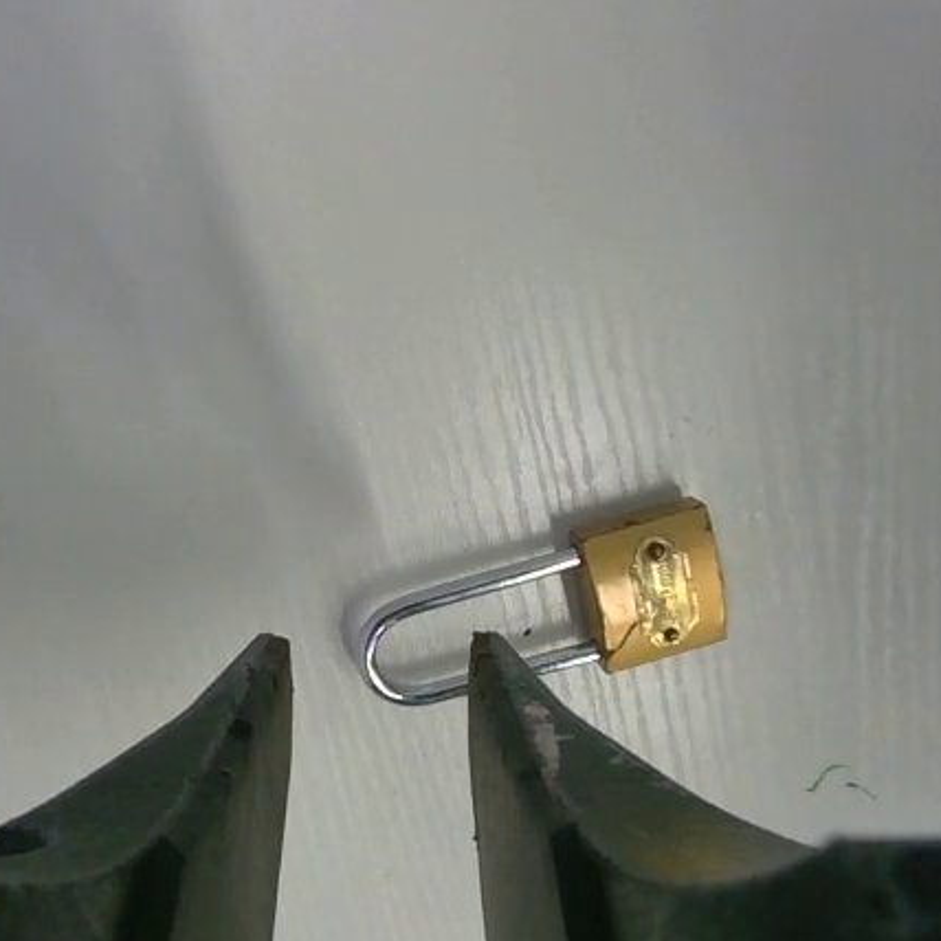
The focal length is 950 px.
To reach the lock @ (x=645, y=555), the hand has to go right.
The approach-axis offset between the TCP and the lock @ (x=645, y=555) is 31 mm.
